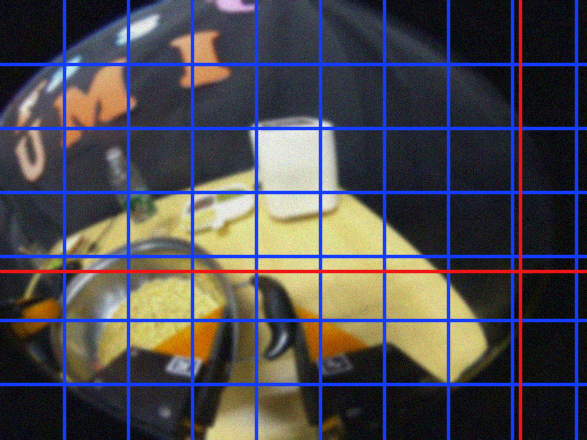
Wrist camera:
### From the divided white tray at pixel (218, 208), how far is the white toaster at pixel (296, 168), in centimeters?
19.0 centimetres

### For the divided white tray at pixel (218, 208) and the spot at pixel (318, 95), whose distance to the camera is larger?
the spot at pixel (318, 95)

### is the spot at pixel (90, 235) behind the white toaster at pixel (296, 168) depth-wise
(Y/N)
Y

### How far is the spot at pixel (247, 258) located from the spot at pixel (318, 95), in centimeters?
63.8 centimetres

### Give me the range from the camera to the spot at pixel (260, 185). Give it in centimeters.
46.3 centimetres

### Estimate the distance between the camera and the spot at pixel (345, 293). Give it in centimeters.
19.9 centimetres

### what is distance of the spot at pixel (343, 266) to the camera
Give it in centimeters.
23.2 centimetres

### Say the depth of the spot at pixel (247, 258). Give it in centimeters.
26.2 centimetres

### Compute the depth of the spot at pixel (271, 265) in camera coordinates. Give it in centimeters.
24.7 centimetres

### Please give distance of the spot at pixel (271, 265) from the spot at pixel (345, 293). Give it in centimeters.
10.2 centimetres

